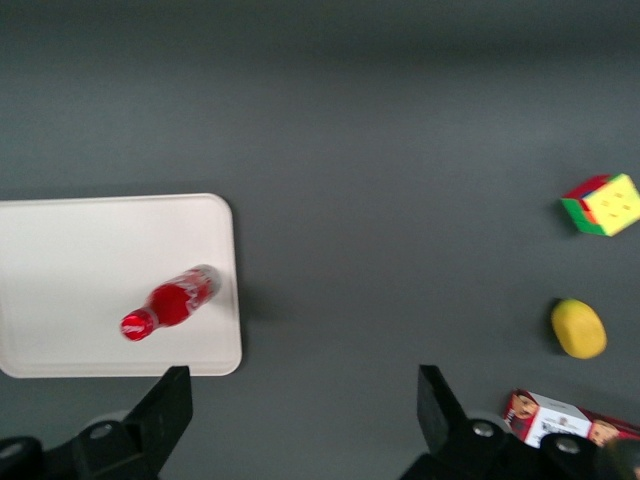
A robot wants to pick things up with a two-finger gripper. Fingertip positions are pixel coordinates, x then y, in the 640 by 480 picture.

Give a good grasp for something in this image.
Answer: [[542, 334], [604, 319]]

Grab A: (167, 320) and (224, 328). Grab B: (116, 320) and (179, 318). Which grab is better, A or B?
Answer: B

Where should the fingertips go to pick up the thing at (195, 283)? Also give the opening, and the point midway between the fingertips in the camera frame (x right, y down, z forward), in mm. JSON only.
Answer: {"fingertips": [[140, 290], [170, 337]], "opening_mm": 60, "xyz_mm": [-180, 78, 409]}

